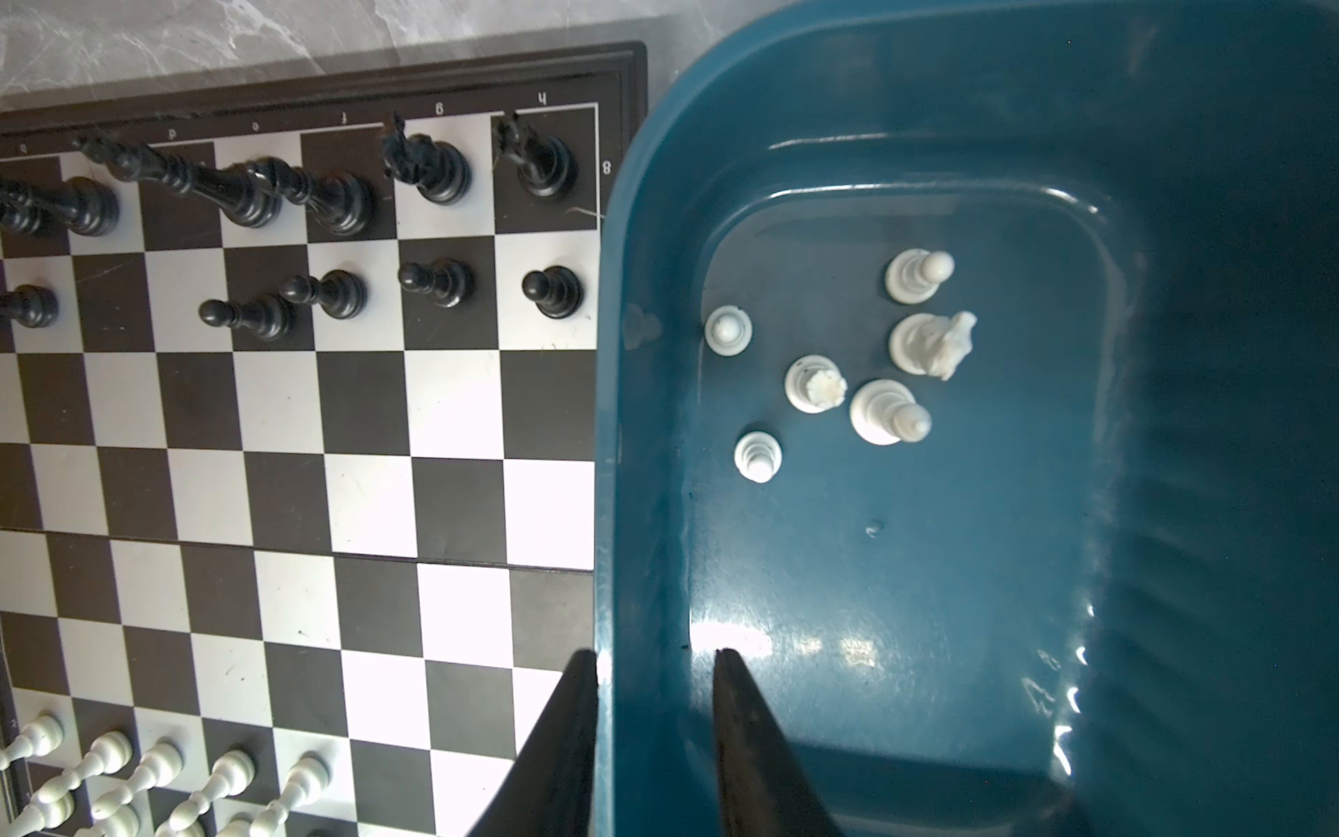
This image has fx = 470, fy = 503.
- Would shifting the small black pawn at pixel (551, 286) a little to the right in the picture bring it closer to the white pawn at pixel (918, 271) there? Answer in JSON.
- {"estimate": "yes"}
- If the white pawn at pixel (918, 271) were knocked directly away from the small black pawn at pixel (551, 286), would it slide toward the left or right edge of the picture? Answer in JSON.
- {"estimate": "right"}
